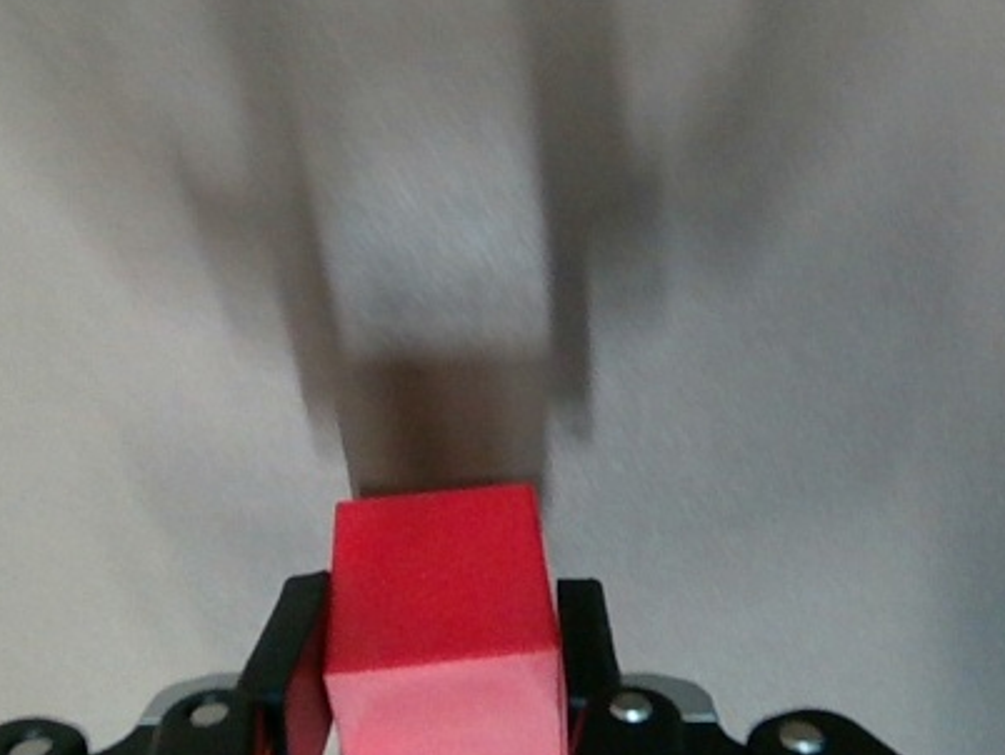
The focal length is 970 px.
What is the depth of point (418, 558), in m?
0.155
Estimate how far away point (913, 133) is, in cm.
16.1
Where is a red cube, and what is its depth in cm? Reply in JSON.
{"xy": [438, 643], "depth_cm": 14.1}
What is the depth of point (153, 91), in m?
0.152
